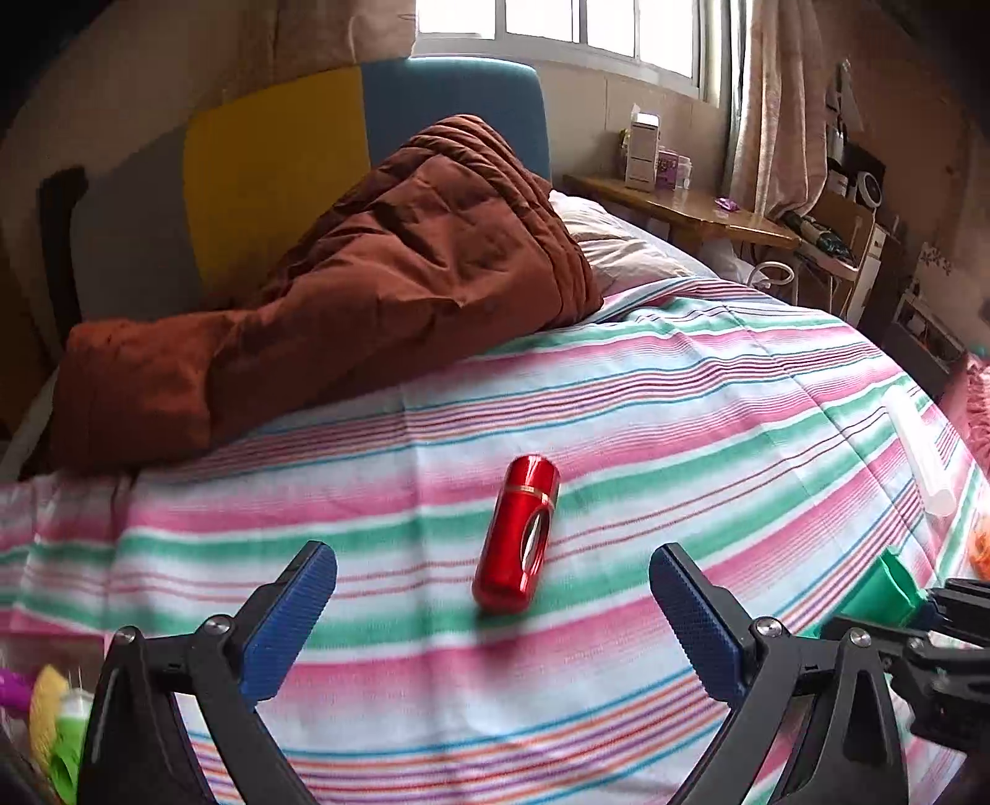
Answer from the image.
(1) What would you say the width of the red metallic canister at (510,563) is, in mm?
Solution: The real-world width of the red metallic canister at (510,563) is close to 25 mm.
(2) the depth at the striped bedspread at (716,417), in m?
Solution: The range from the camera to the striped bedspread at (716,417) is 0.224 m.
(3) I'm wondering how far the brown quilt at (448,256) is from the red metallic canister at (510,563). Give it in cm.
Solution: distance from the red metallic canister at (510,563) to the brown quilt at (448,256) is roughly 22.5 cm
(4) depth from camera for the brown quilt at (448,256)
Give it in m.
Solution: Seen from the camera, the brown quilt at (448,256) lies at a depth of 0.265 m.
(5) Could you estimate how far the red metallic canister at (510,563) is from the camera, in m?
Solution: From the viewpoint of this photo, the red metallic canister at (510,563) is 0.139 m away.
